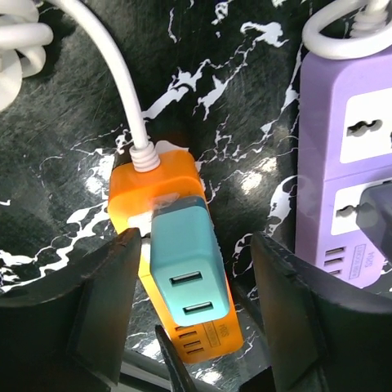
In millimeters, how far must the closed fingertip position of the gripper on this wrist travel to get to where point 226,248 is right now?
78

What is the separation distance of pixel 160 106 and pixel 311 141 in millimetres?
79

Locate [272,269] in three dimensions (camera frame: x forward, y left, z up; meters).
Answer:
(0.106, -0.026, -0.025)

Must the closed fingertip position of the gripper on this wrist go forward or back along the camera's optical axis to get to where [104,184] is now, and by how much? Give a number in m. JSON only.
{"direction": "forward", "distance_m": 0.034}

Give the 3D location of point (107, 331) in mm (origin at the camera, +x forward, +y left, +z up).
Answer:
(99, 28, -42)

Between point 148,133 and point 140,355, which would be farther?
point 140,355

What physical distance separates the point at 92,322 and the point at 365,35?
14.7 centimetres

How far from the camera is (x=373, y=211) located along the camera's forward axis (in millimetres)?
160

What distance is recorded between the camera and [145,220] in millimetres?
161

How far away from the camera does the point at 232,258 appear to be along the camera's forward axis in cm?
22.8

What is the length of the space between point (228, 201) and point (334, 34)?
10.6 centimetres

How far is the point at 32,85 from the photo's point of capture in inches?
5.89

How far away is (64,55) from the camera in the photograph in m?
0.145

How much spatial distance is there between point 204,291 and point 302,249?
113 millimetres

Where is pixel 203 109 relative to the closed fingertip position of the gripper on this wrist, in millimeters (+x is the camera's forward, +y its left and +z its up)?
(18, -3, 66)

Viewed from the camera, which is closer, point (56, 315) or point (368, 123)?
point (56, 315)

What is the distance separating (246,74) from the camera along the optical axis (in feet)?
0.529

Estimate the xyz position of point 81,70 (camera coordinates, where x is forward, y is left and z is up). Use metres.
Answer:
(0.150, 0.054, 0.059)

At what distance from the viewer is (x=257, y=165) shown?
0.624ft

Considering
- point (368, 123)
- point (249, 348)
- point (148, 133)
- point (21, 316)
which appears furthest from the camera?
point (249, 348)

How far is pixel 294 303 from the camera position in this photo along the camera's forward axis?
83mm

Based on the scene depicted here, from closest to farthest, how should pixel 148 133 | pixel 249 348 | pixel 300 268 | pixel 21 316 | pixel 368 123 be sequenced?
pixel 21 316 < pixel 300 268 < pixel 368 123 < pixel 148 133 < pixel 249 348

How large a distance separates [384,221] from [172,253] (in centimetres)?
10.5

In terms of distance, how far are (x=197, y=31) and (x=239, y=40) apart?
21mm

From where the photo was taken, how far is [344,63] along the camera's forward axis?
12.7 centimetres

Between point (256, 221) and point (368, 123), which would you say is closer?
point (368, 123)

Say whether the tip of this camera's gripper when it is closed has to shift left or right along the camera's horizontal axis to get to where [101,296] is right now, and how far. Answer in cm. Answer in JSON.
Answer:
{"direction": "left", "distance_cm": 2.8}
